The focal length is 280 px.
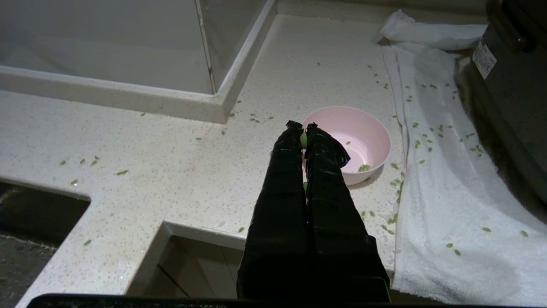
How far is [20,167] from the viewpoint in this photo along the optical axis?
39.8 centimetres

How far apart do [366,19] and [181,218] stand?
2.079 ft

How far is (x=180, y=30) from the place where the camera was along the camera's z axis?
0.350m

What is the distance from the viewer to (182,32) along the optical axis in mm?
350

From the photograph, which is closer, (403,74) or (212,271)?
(212,271)

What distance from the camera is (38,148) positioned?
0.420 metres

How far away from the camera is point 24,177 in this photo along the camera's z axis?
0.387 meters

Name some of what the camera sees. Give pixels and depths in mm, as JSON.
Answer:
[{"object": "bowl", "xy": [363, 132], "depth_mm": 416}]

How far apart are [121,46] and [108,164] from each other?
16.9 centimetres

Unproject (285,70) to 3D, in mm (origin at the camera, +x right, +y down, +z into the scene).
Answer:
(19, -174, 550)

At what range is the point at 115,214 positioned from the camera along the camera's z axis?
0.348 metres

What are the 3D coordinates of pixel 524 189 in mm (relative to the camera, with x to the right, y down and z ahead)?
(326, 41, 361)

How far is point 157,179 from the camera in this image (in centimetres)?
38.0

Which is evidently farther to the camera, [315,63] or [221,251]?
[315,63]

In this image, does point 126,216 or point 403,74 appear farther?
point 403,74

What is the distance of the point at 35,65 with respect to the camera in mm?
459

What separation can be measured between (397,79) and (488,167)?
22.6 cm

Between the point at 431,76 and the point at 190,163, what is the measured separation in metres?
0.470
